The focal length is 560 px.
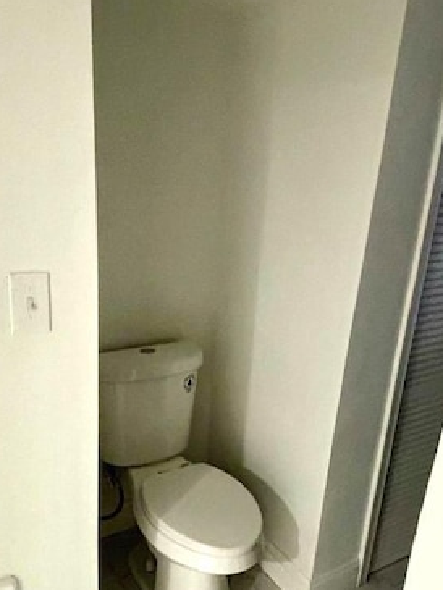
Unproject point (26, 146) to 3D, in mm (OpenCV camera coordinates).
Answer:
(-357, -260, 1047)

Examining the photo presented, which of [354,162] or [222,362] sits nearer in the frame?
[354,162]

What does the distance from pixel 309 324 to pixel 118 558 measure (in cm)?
112

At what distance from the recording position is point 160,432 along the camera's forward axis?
5.95 feet

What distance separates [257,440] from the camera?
195cm

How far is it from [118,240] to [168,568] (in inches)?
41.3

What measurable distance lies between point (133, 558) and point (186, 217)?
124 centimetres

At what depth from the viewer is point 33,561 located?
1.21 meters

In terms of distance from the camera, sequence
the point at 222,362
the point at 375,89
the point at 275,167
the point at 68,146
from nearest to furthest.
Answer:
the point at 68,146, the point at 375,89, the point at 275,167, the point at 222,362

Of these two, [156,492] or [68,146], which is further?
[156,492]

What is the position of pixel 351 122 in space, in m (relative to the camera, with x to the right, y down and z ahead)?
(0.33, -0.43, 1.54)

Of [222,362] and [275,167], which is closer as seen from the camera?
[275,167]

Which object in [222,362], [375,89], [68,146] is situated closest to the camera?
[68,146]

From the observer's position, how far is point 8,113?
40.3 inches

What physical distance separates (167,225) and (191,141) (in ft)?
0.91

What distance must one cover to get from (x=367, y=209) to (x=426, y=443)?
94 centimetres

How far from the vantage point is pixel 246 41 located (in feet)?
6.09

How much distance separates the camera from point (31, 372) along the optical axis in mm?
1125

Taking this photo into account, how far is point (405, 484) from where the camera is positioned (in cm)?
196

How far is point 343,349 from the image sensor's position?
160 centimetres

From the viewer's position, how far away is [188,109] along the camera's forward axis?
1890 mm

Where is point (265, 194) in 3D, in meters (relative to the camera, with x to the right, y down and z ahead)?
(0.13, -0.30, 1.83)

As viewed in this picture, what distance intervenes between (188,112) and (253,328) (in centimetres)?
73
